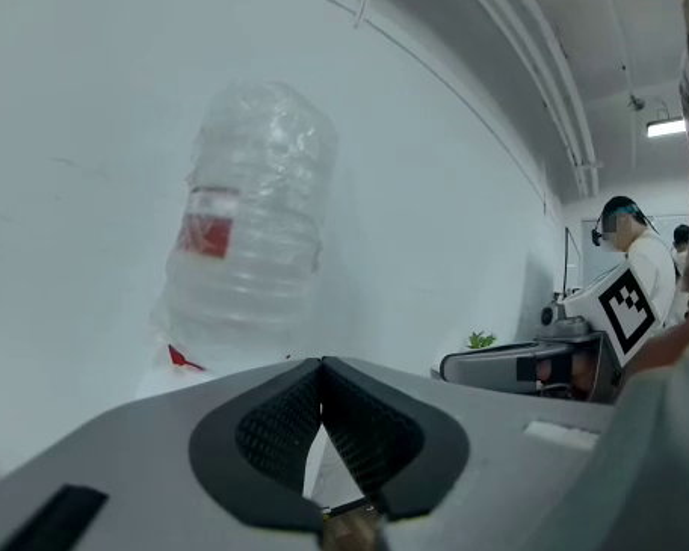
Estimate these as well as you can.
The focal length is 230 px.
Q: In terms of depth, which comes first from the camera: the bottle seen at (x=247, y=216) or the spot at (x=455, y=190)?
(A) the bottle seen at (x=247, y=216) (B) the spot at (x=455, y=190)
A: A
Q: Estimate how far from the lens the spot at (x=278, y=98) is.
(A) 0.48 m (B) 0.27 m
A: B
Q: Order the spot at (x=503, y=163) and the spot at (x=240, y=246) by distance to the camera: which is closest?
(A) the spot at (x=240, y=246) (B) the spot at (x=503, y=163)
A: A
Q: what's the gap in depth from the spot at (x=358, y=100) to the spot at (x=508, y=275)
(A) 0.73 m (B) 0.48 m
A: A
Q: Please tell me the depth of the spot at (x=287, y=246) as seen from the camera.
(A) 0.21 m (B) 0.08 m (C) 0.13 m (D) 0.33 m
A: D
